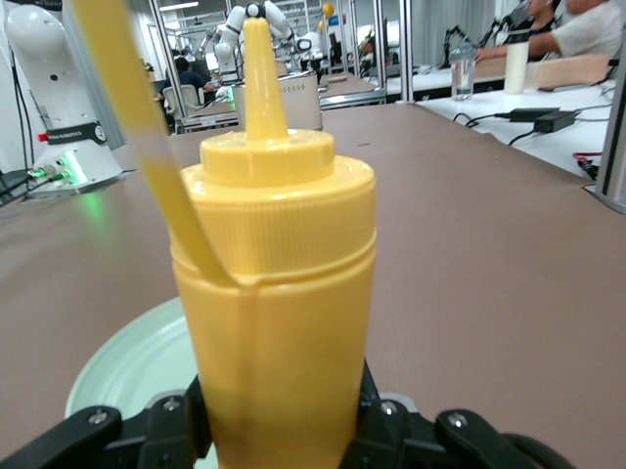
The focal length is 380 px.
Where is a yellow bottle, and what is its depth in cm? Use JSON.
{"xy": [284, 207], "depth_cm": 7.3}
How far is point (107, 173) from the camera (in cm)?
97.0
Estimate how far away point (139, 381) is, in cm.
30.1
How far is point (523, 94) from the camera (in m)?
1.395
